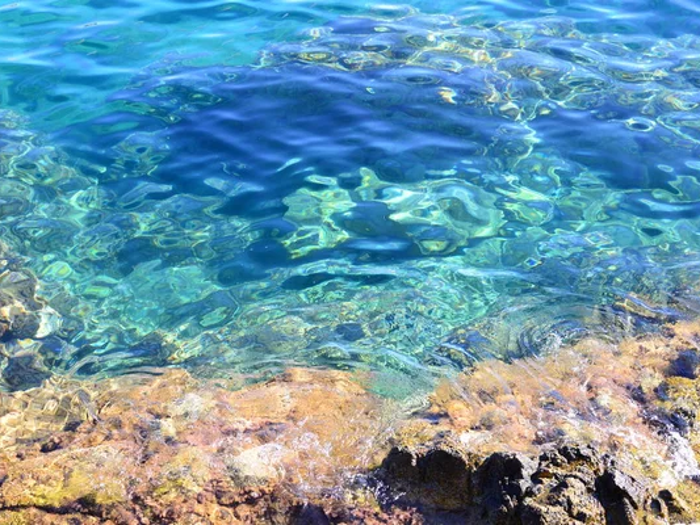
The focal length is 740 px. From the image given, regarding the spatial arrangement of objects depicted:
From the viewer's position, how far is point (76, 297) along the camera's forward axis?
16.5 ft

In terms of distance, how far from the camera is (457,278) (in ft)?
16.7

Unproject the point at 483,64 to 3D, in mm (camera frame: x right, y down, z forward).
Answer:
(1415, -2088, 7780)

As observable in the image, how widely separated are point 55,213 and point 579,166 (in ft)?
14.2

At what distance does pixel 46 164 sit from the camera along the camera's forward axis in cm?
638

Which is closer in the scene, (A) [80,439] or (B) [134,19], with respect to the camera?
(A) [80,439]

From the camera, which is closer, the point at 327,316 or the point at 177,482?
the point at 177,482

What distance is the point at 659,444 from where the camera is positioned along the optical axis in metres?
3.20

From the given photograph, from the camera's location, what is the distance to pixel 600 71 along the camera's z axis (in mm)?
7706

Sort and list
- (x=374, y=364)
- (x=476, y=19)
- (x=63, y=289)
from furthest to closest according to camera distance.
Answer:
(x=476, y=19) > (x=63, y=289) > (x=374, y=364)

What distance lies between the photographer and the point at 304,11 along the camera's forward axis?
950 centimetres

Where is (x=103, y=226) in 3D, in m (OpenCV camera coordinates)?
(-1.88, -0.28, 5.64)

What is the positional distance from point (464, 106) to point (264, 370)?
12.7 feet

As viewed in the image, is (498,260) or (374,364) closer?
(374,364)

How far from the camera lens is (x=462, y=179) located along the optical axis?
6119 millimetres

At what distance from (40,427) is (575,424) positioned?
105 inches

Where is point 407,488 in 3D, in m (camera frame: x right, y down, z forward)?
(0.23, 0.89, 2.91)

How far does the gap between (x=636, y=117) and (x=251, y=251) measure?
3960 millimetres

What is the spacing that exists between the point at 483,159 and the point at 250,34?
394 cm

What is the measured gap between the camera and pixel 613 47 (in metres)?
8.27

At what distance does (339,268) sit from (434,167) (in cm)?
156

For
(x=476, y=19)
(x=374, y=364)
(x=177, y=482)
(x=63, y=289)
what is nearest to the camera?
(x=177, y=482)

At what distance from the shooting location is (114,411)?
12.3ft
